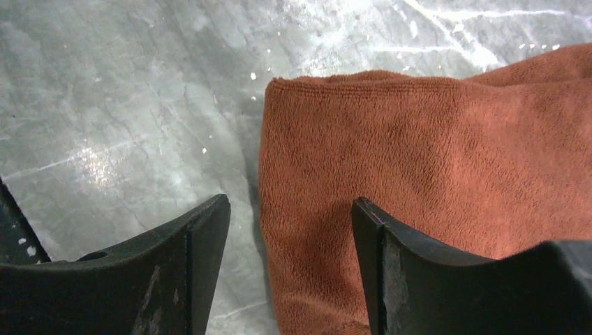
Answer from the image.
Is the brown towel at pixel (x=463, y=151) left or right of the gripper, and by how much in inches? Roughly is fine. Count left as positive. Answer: -3
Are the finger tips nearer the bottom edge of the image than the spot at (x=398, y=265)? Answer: no
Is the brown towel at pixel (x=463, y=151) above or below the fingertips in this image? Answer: above
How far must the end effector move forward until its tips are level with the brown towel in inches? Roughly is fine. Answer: 1
